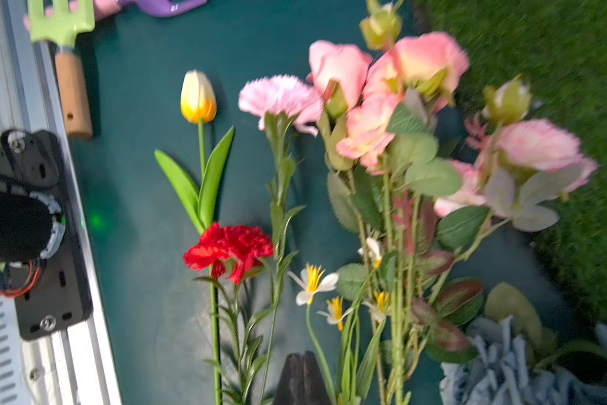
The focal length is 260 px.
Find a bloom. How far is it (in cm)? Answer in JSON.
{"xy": [280, 94], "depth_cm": 21.4}
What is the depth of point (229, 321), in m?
0.244
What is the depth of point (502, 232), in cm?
24.4
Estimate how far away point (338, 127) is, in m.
0.214
